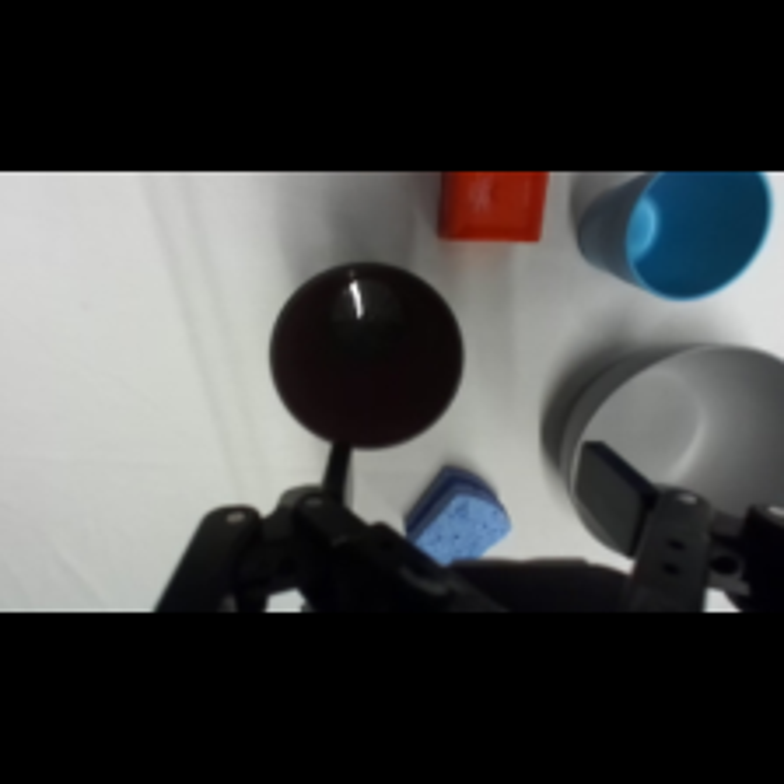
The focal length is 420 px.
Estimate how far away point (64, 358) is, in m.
0.330
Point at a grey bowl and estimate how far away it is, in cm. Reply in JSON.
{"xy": [705, 421], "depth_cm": 35.2}
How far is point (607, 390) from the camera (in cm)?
29.8
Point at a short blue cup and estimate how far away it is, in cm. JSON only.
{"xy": [670, 236], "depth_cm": 29.6}
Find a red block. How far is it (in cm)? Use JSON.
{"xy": [477, 204], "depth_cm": 25.3}
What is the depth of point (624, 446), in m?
0.361
